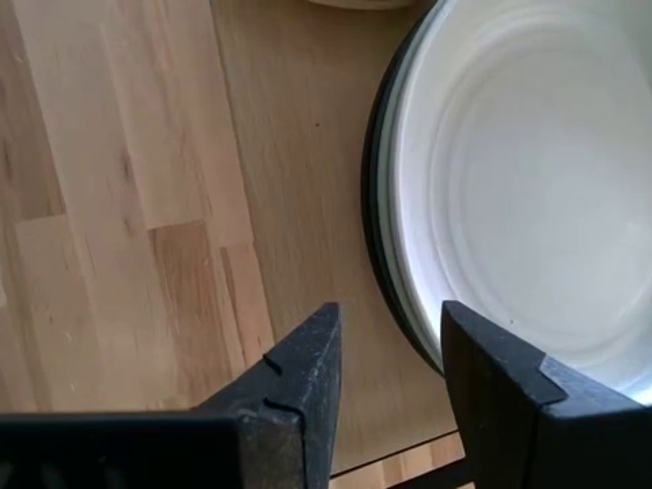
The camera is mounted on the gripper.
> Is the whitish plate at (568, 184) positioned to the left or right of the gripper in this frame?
Looks like right.
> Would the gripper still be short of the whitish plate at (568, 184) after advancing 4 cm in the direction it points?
Yes
